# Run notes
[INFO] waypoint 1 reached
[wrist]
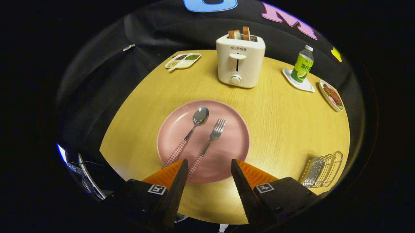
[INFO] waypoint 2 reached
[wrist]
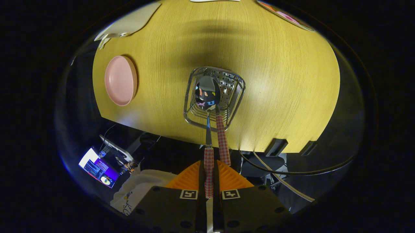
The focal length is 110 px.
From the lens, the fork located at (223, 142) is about 14.3 cm away.
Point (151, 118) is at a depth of 31.8 cm.
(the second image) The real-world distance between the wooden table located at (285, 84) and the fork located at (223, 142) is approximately 20.2 cm.
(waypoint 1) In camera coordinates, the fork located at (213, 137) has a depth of 22.5 cm.
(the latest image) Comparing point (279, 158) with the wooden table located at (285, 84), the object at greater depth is point (279, 158).
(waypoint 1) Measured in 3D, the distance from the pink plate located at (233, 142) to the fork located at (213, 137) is 4.5 cm.
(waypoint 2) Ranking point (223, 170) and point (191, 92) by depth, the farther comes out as point (191, 92).
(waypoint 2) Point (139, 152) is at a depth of 80.4 cm.
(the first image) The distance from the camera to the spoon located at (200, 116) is 25.0 cm.
